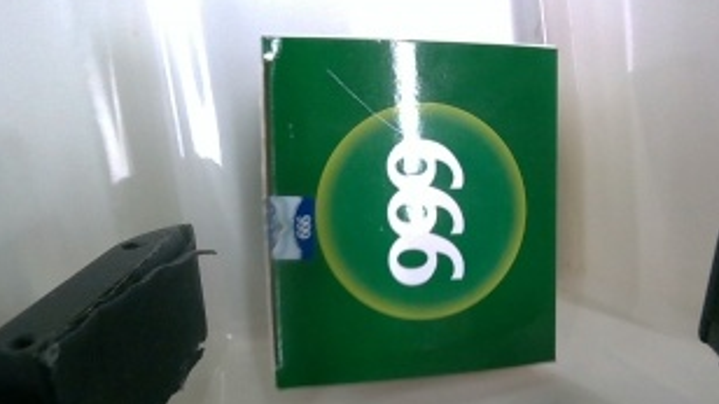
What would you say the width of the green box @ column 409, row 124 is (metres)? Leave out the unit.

0.076

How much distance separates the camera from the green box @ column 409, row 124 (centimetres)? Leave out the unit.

13.0

